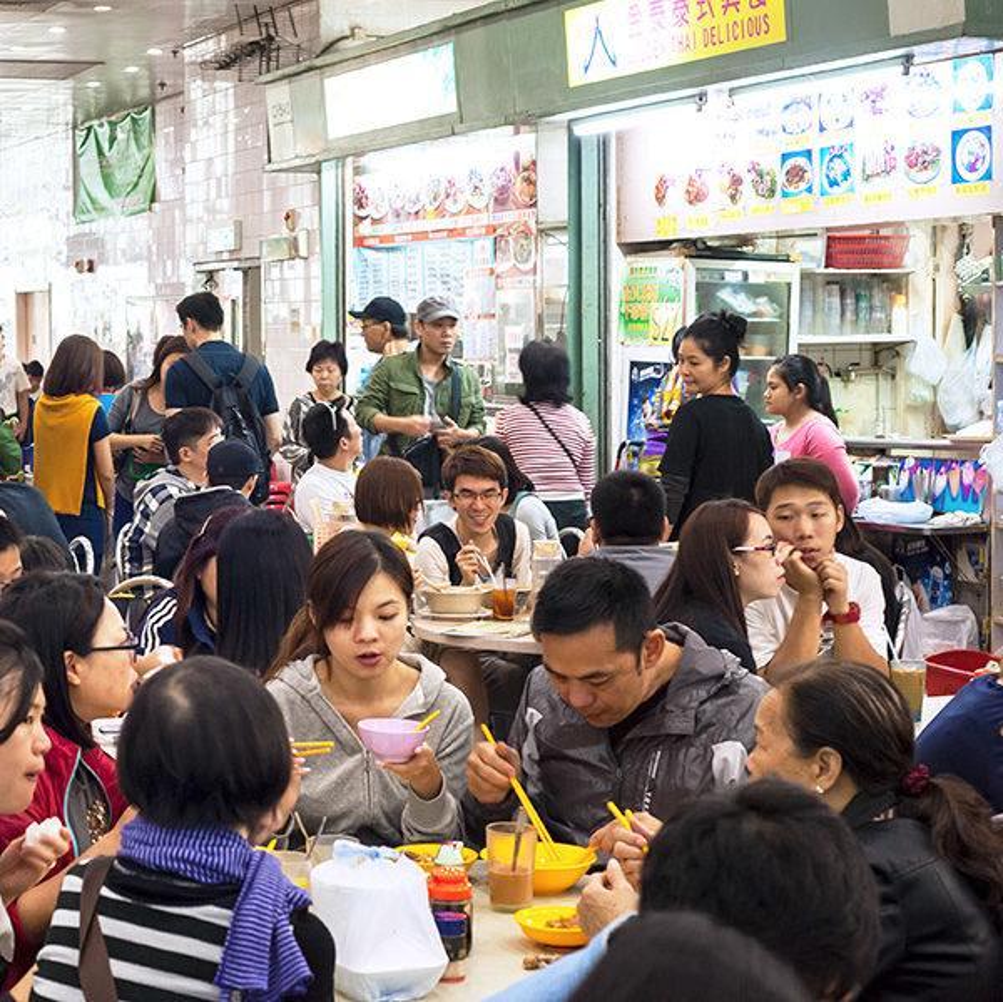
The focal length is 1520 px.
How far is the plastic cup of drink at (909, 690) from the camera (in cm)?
438.7
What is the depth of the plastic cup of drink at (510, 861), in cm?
299.8
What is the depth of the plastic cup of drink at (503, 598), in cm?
592.2
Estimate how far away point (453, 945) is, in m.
2.732
